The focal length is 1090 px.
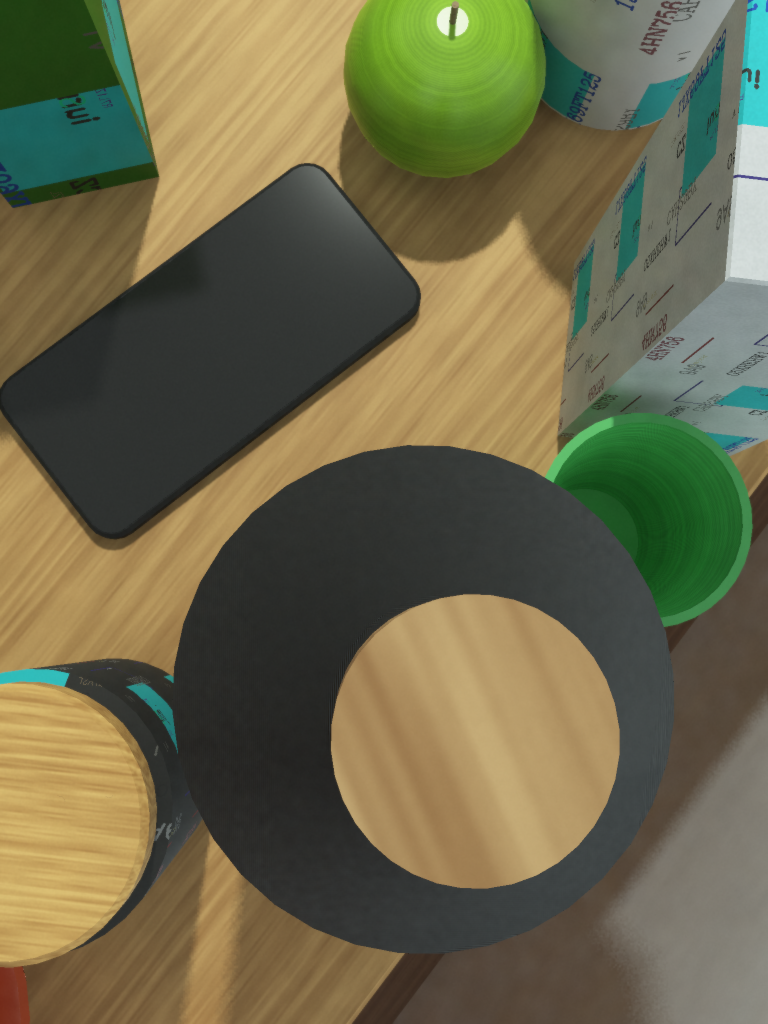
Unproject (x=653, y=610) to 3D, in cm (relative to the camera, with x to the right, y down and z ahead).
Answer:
(4.7, 1.7, 19.1)

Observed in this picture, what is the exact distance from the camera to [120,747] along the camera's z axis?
0.288 m

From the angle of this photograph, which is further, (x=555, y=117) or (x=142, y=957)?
(x=555, y=117)

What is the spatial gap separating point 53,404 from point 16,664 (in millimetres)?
101

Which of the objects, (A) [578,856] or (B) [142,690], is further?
(B) [142,690]

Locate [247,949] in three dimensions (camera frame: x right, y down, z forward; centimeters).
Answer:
(-5.1, 16.4, 41.0)

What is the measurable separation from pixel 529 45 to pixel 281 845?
317 mm

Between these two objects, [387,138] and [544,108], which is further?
[544,108]

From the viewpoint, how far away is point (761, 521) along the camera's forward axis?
130.1cm

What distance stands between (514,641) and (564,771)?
0.047ft

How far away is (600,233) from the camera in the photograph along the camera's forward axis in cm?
39.1

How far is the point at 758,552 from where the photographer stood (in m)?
1.251

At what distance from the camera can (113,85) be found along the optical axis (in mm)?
364

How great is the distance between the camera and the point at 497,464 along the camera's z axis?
192 millimetres

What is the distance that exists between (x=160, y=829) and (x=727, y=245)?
210 millimetres

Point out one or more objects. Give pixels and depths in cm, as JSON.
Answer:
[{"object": "phone", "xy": [209, 350], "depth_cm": 42.5}, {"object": "cup", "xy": [664, 505], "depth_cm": 39.5}]

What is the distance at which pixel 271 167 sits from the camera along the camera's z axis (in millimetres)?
441

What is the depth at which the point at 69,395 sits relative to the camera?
421mm
